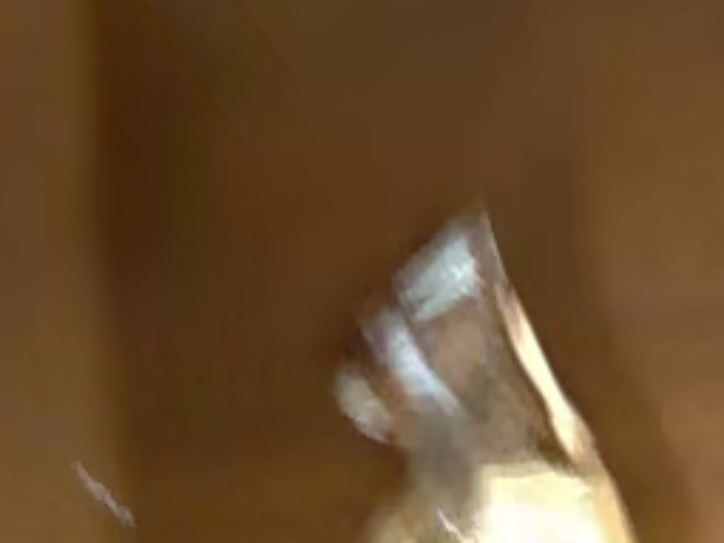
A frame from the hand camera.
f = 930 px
What's the 3D distance the crumpled snack bag at <495, 501> to the point at <282, 38> (cm)?

About 34 cm apart.

Let me know the depth of the crumpled snack bag at <495, 501>. [cm]

Roughly 43 cm.

distance from camera to the point at <58, 38> (cm)?

The camera is 69 cm from the point at <58, 38>.

What depth would a depth sensor at the camera report for the point at <222, 385> (cm)?

Its depth is about 60 cm.

Tell me how far into the scene the point at <282, 38> sits, measured from the camera. [cm]

61 cm, roughly.

Any idea how far the point at <611, 396> is from the point at <390, 29> (cm)?

Just about 26 cm.

